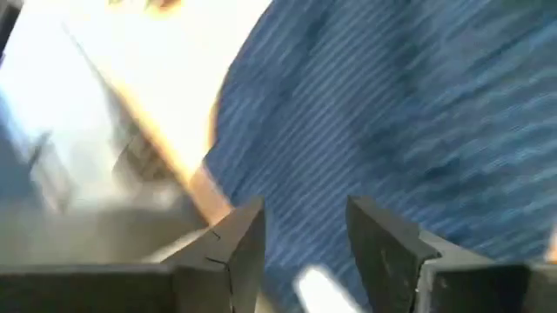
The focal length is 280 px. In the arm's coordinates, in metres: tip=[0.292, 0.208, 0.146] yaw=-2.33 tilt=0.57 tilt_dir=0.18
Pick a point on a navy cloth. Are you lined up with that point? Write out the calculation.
Navy cloth: at (389, 99)
Going straight down, the gripper lands at: (375, 174)
Offset right in the image ≈ 0.011 m
Offset up in the image ≈ 0.061 m
Image right, in the arm's axes = (cos(yaw), sin(yaw)) = (cos(-2.33), sin(-2.33)) = (-0.688, -0.725)
Image up, in the arm's axes = (-sin(yaw), cos(yaw)) = (0.725, -0.688)
Move = offset right × image right + offset up × image up = 0.011 × (-0.688, -0.725) + 0.061 × (0.725, -0.688) = (0.037, -0.050) m
Target = tip + move = (0.292, 0.208) + (0.037, -0.050) = (0.329, 0.158) m
Distance to move = √(0.037² + (-0.050)²) = 0.062 m
Lined up (within 0.02 m)? 0.062 ≥ 0.02, so no
